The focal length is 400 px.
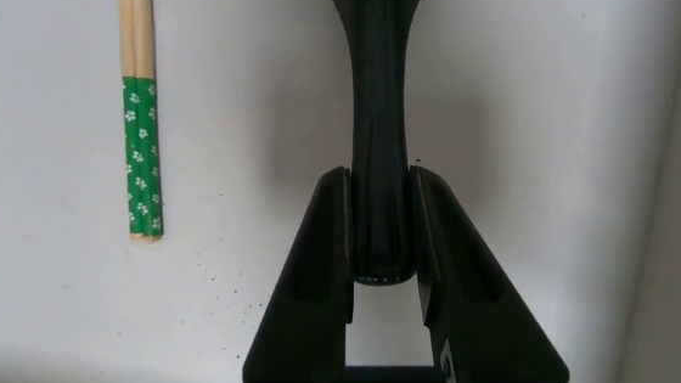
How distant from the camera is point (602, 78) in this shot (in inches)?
6.82

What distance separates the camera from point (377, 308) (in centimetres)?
18.9

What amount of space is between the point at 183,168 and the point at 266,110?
0.050m

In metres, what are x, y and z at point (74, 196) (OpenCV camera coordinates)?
(-0.133, 0.002, 0.200)

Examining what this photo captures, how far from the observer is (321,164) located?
189 millimetres

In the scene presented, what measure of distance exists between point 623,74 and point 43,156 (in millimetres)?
277

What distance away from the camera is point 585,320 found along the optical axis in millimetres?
183

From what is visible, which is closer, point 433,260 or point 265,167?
point 433,260

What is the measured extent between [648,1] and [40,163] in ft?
0.952

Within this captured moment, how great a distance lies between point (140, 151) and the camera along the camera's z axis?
0.188 m

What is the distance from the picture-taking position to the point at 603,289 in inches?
7.07

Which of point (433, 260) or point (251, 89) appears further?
point (251, 89)

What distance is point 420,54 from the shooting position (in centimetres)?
18.1

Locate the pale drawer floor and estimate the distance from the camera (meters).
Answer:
[547,118], 0.178 meters

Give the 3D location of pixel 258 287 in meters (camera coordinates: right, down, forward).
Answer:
(-0.040, 0.047, 0.196)

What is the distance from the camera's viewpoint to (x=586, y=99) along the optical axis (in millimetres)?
175

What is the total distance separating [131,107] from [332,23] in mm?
101
